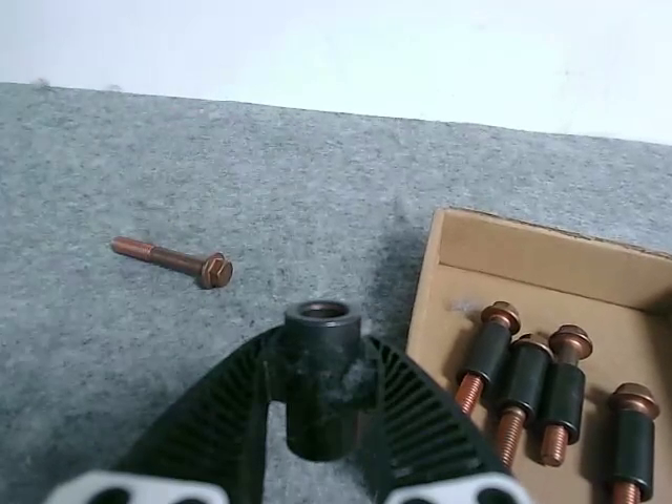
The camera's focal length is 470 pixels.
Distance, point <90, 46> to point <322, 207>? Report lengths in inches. 10.1 inches or so.
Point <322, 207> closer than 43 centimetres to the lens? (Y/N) Y
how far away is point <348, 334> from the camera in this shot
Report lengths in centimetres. Point <348, 334> sits about 10.8 centimetres away.
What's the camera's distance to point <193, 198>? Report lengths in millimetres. Looks like 318 millimetres.
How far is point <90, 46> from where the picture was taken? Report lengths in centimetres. 39.9 centimetres from the camera.
